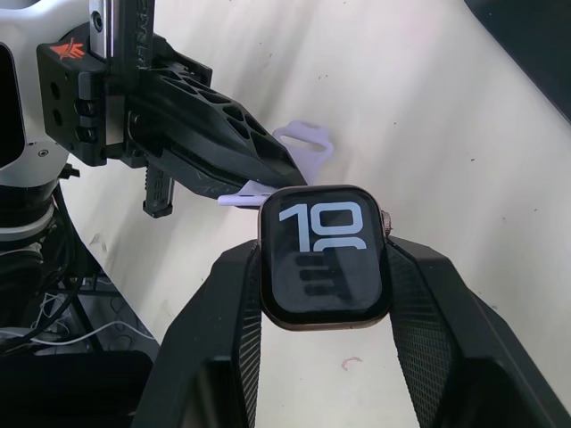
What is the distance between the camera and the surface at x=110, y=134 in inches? 4.8 inches
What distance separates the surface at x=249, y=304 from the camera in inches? 2.8 inches
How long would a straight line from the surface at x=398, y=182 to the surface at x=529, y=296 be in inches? 3.1 inches
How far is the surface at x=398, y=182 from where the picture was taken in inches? 7.3 inches
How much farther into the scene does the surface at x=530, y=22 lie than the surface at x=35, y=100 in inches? 1.2 inches
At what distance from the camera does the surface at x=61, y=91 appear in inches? 4.4 inches
